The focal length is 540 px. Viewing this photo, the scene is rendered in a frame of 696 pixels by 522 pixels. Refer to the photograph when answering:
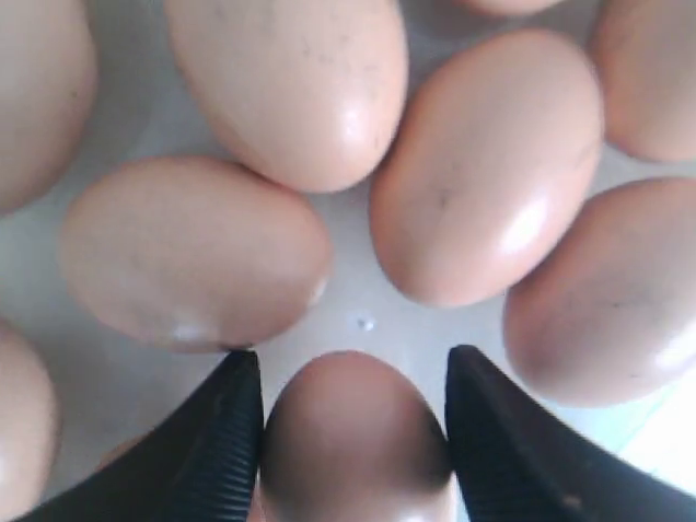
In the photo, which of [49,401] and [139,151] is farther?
[139,151]

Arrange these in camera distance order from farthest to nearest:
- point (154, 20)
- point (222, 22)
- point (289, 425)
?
point (154, 20) → point (289, 425) → point (222, 22)

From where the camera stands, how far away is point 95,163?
0.457ft

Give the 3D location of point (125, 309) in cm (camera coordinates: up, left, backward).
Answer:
(-0.9, 4.2, -10.3)

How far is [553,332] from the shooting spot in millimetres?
113

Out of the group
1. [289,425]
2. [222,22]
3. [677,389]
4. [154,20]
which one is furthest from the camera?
[677,389]

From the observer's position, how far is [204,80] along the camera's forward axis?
9.3 centimetres

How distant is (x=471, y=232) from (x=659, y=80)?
0.152 ft

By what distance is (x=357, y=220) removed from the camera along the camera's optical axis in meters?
0.15

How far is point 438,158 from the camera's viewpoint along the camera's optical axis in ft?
0.32

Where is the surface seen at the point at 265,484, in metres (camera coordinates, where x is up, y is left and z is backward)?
(-0.044, 0.016, -0.109)

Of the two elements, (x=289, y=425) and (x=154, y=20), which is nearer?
(x=289, y=425)

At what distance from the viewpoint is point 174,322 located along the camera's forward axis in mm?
103

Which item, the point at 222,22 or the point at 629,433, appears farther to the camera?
the point at 629,433

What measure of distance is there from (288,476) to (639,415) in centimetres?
14.0

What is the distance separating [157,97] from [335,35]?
2.81 inches

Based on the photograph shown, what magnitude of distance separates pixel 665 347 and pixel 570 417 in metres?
0.09

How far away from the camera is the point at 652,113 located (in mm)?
104

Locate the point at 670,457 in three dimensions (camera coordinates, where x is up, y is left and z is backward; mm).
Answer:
(-69, -113, -195)

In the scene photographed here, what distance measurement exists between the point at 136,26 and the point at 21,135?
4.9 cm

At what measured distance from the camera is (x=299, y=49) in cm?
8.3

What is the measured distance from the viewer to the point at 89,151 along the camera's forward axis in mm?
138

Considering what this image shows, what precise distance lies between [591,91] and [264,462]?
0.309ft
